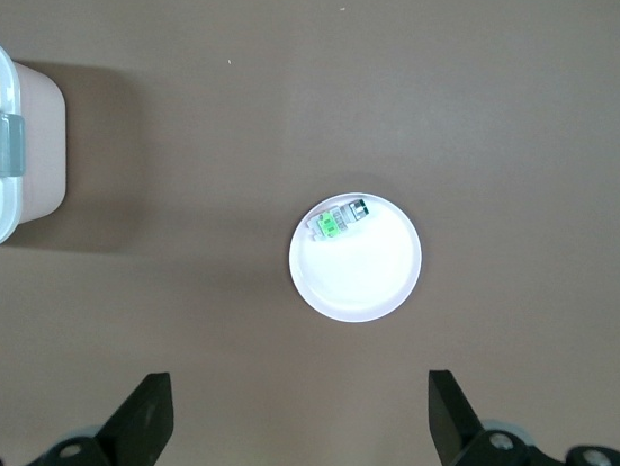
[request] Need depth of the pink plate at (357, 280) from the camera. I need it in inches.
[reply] I'd estimate 24.7 in.
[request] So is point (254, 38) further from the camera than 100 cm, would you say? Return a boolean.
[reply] false
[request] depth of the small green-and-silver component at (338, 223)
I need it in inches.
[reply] The camera is 23.2 in from the small green-and-silver component at (338, 223).
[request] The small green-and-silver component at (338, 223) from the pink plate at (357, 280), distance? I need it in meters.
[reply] They're about 0.096 m apart.
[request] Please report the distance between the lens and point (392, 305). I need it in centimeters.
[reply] Roughly 62.2 cm from the viewpoint.
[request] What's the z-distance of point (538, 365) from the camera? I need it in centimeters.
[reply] Its depth is about 64.3 cm.
